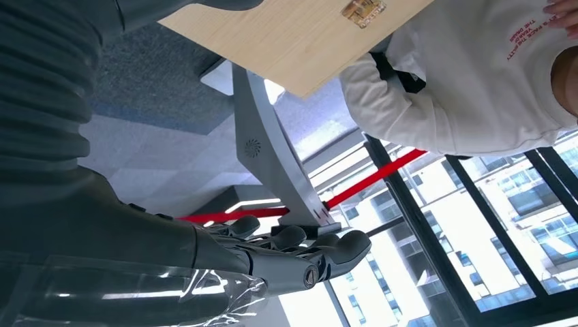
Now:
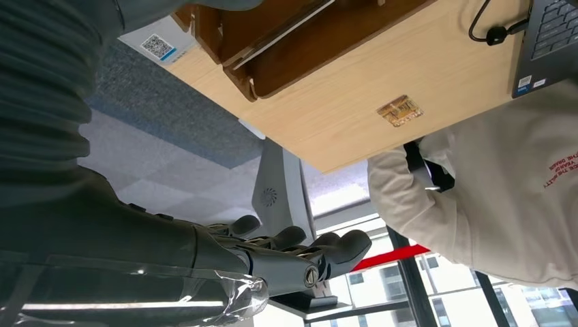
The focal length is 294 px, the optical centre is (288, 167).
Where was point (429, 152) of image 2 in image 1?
[397, 59]
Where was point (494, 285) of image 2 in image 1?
[475, 182]
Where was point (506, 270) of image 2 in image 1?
[485, 145]
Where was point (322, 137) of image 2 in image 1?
[293, 55]
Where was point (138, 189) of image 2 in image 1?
[120, 179]
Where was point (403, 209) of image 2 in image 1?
[383, 116]
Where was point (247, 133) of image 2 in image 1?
[213, 92]
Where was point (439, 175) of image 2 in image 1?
[409, 83]
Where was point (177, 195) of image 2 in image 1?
[161, 176]
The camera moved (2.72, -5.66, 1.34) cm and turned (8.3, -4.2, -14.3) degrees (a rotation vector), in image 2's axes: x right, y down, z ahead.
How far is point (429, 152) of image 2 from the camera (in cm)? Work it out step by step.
Match in image 1: (397, 59)
Lens distortion: small
With the camera's turn undone = (397, 59) rotated by (-8.3, 4.2, 14.3) degrees = (436, 134)
Shift in y = 134 - 152 = -18 px
Pixels from centre = 134 - 167 = -33 px
Depth = (focal length × move down - pixels from centre × move ahead) / shift = (294 × (-5.66) - (-33) × 1.34) / (-18) = (-1664.04 - (-44.22)) / (-18) = -1619.82 / (-18) = 90.0 cm
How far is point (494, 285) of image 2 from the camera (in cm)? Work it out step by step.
Match in image 1: (475, 182)
Lens distortion: small
With the camera's turn undone = (475, 182) rotated by (-8.3, 4.2, 14.3) degrees = (497, 280)
Shift in y = 280 - 285 = -5 px, too small to triangulate
Estimated depth ≈ 268.0 cm
